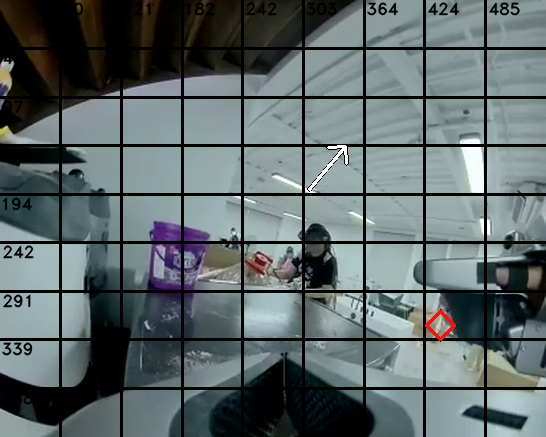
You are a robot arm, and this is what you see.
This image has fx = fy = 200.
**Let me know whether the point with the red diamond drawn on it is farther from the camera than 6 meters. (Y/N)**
N.

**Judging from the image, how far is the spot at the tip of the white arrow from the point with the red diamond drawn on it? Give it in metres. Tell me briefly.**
They're about 4.18 meters apart.

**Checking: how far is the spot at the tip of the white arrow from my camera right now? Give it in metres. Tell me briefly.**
The depth is 2.82 meters.

